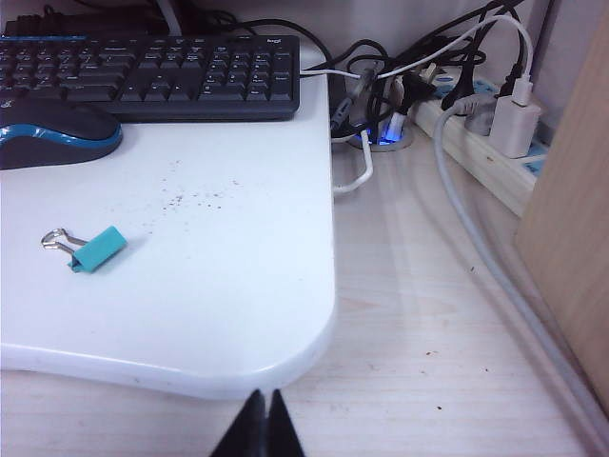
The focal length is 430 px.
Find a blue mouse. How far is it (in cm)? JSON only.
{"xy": [43, 132], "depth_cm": 28.9}
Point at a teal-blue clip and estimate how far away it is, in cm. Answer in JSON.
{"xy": [96, 251], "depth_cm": 21.9}
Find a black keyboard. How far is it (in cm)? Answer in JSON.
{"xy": [147, 78], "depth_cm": 37.1}
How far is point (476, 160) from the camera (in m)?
0.384
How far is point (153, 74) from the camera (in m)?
0.378
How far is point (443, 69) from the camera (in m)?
0.500
